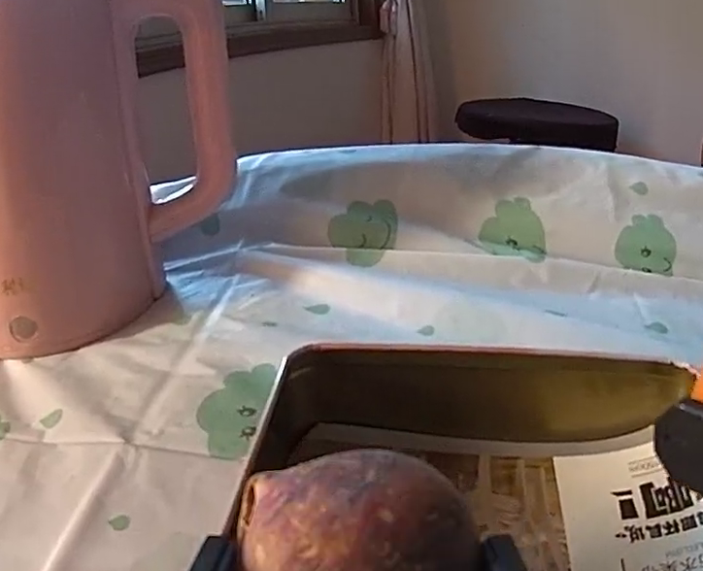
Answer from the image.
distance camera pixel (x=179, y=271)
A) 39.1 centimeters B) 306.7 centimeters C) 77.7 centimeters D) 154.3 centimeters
A) 39.1 centimeters
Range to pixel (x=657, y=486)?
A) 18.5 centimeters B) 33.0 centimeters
A) 18.5 centimeters
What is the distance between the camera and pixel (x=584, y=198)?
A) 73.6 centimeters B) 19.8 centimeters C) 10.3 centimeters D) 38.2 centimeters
D) 38.2 centimeters
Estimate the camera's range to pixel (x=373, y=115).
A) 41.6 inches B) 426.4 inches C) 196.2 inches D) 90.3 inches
D) 90.3 inches
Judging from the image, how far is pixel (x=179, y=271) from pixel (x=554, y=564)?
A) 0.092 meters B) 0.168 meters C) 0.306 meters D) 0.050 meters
C) 0.306 meters
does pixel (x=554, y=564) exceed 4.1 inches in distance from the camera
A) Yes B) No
A) Yes
